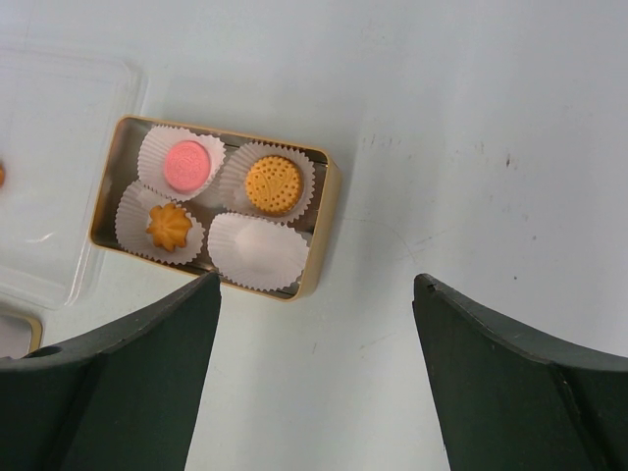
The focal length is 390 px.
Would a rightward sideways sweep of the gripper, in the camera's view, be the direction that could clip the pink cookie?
no
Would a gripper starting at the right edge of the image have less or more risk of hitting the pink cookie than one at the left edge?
less
